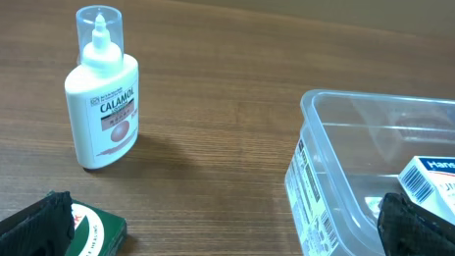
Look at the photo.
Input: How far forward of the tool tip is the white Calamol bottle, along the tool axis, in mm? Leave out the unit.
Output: 140
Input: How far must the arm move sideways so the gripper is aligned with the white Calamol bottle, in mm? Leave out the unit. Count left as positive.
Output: 90
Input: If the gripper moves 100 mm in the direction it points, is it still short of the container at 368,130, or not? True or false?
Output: true
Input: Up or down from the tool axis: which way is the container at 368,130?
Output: down
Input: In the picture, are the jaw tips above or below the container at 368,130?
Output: below
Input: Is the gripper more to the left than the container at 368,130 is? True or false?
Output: true
